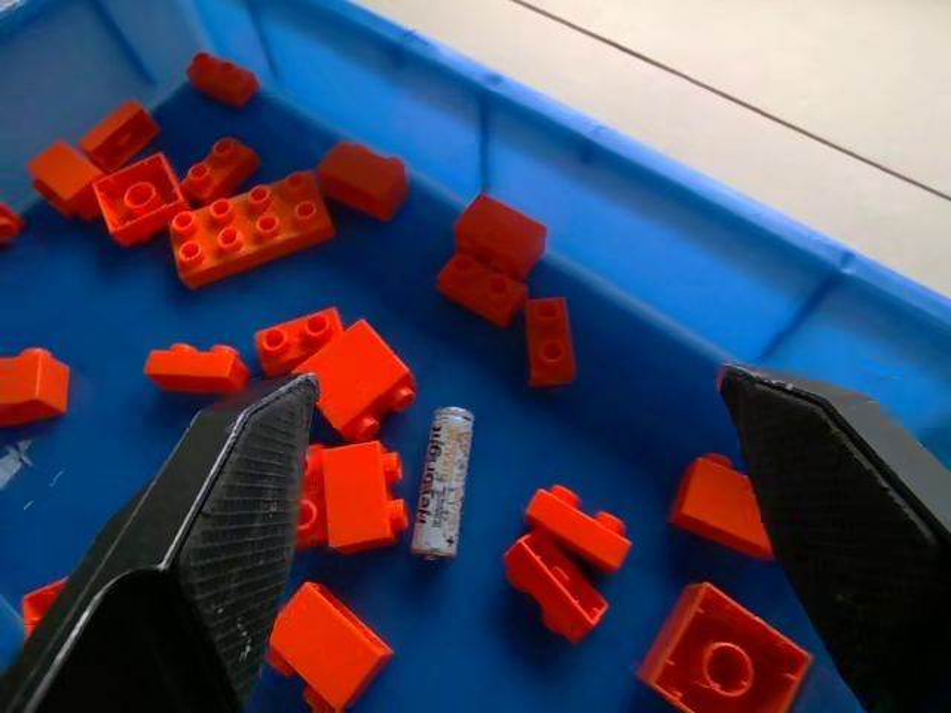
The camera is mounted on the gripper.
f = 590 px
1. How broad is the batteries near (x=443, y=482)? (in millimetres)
13 millimetres
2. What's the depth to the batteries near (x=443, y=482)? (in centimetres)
17.4 centimetres
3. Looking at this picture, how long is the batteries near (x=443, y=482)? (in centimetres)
4.5 centimetres
